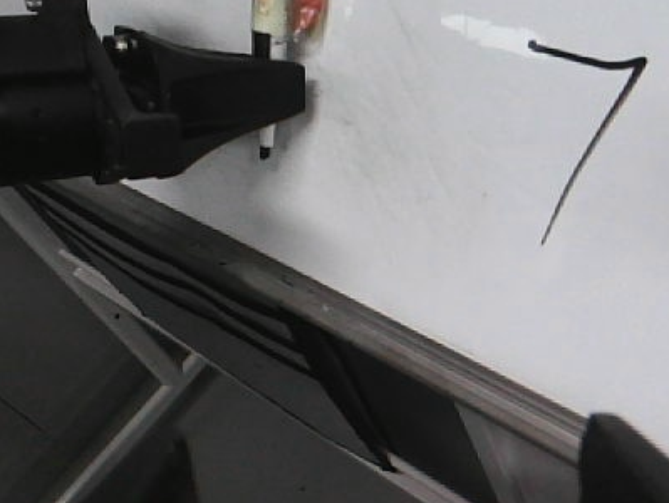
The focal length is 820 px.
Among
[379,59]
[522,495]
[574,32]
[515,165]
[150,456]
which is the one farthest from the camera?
[522,495]

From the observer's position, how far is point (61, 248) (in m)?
1.134

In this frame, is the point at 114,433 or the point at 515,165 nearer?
the point at 515,165

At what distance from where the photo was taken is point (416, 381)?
356 millimetres

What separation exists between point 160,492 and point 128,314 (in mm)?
1226

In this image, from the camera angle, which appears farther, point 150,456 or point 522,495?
point 522,495

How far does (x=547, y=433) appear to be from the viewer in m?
0.310

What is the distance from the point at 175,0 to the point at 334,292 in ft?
0.549

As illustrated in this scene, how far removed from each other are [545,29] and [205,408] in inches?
50.54

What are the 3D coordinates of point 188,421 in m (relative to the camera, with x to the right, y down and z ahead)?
(-0.258, 0.302, 1.473)

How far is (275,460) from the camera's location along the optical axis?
4.482ft

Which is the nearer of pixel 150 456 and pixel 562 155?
pixel 150 456

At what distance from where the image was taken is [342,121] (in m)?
0.360

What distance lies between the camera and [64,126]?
12.16 inches

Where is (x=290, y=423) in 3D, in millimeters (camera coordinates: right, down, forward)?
(-74, 292, 1398)

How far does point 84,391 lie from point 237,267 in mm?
1025

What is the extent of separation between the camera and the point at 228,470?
1.386 meters

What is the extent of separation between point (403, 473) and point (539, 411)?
0.468 metres

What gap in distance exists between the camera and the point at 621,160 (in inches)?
10.84

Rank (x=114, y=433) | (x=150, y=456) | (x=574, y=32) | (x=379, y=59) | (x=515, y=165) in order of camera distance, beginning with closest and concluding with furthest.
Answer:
1. (x=150, y=456)
2. (x=574, y=32)
3. (x=515, y=165)
4. (x=379, y=59)
5. (x=114, y=433)

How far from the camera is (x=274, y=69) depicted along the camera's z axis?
35.0 centimetres

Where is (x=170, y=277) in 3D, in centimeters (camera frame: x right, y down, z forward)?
(-14.0, 2.2, 71.0)

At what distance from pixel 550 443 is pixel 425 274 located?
0.085 metres
